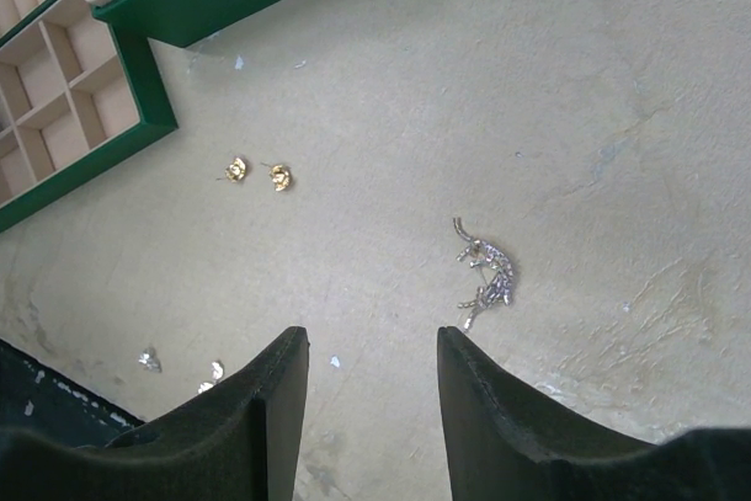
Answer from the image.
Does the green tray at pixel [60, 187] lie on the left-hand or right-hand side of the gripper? left
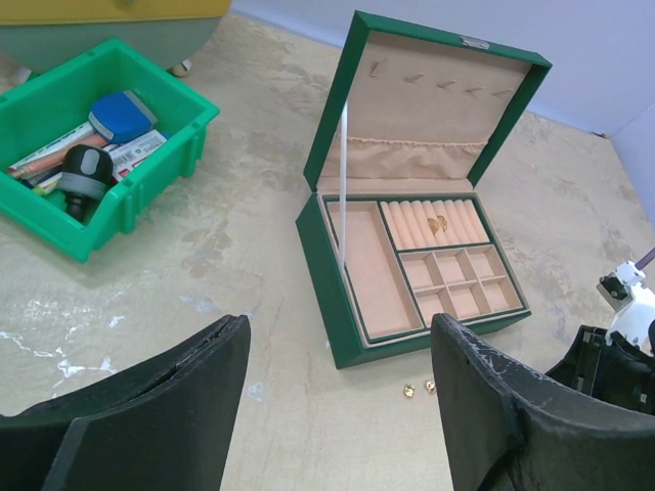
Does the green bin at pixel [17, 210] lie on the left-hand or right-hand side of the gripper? left
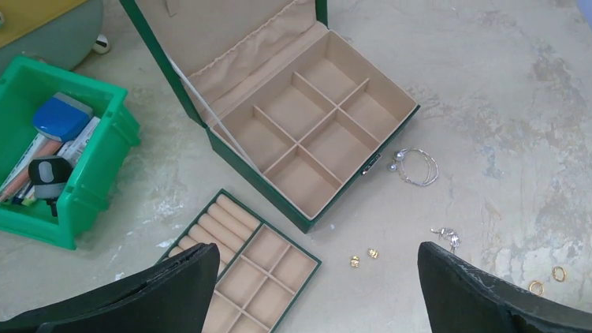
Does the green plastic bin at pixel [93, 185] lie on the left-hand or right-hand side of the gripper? left
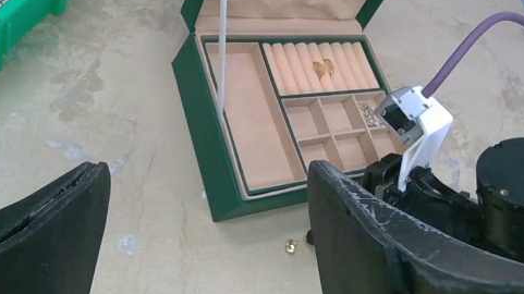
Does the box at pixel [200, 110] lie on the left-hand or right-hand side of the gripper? left
